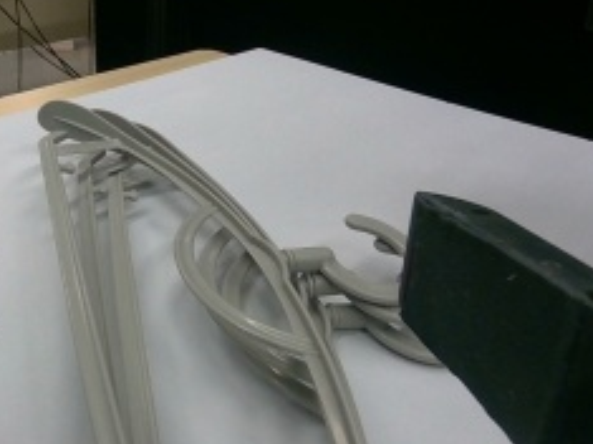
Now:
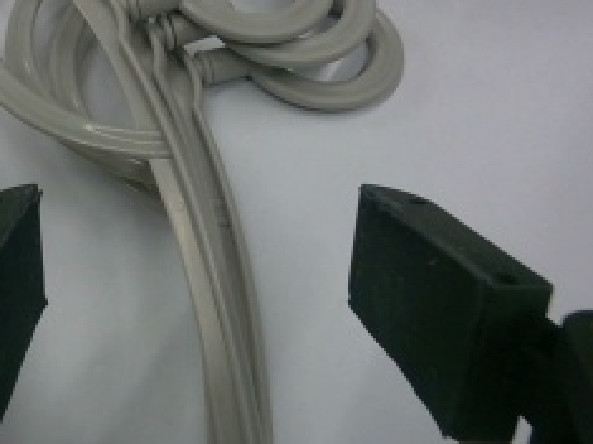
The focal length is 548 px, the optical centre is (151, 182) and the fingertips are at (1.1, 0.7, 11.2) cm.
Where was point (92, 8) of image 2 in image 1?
[262, 259]
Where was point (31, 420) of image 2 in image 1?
out of view
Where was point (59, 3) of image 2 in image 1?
[228, 256]
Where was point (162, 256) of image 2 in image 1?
[300, 440]
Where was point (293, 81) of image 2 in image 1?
[399, 337]
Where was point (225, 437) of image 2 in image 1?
out of view
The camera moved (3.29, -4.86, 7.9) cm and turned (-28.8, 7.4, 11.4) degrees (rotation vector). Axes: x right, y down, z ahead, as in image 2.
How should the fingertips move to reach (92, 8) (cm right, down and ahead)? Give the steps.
Same point in image 1: (262, 259)
Lens distortion: small
Corrected for the turn = (262, 259) rotated by (28.8, -7.4, -11.4) degrees = (178, -42)
Parallax in x = 178 - 92 = 86 px
Pixels from centre = 178 - 151 = 27 px
Depth = (focal length × move right - pixels from centre × move ahead) / parallax = (548 × 3.29 - 27 × 7.9) / 86 = (1802.92 - 213.3) / 86 = 1589.62 / 86 = 18.5 cm
Right of the camera = (x - centre x) × depth / focal length = (92 - 151) × 18.5 / 548 = -2.0 cm
Down from the camera = (y - centre y) × depth / focal length = (8 - 182) × 18.5 / 548 = -5.9 cm
Offset = (right, down, depth) - fingertips = (-2.0, -5.9, 18.5) - (1.1, 0.7, 11.2) = (-3.1, -6.6, 7.3) cm
If I closed now, would that point be between the fingertips? no
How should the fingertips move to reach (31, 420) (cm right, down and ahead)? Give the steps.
Same point in image 1: out of view, so can't triangulate
Depth ≈ 14.5 cm
Right of the camera = (x - centre x) × depth / focal length = (31 - 151) × 14.5 / 548 = -3.2 cm
Down from the camera = (y - centre y) × depth / focal length = (420 - 182) × 14.5 / 548 = 6.3 cm
Offset = (right, down, depth) - fingertips = (-3.2, 6.3, 14.5) - (1.1, 0.7, 11.2) = (-4.3, 5.6, 3.3) cm
If I closed now, would that point be between the fingertips? no
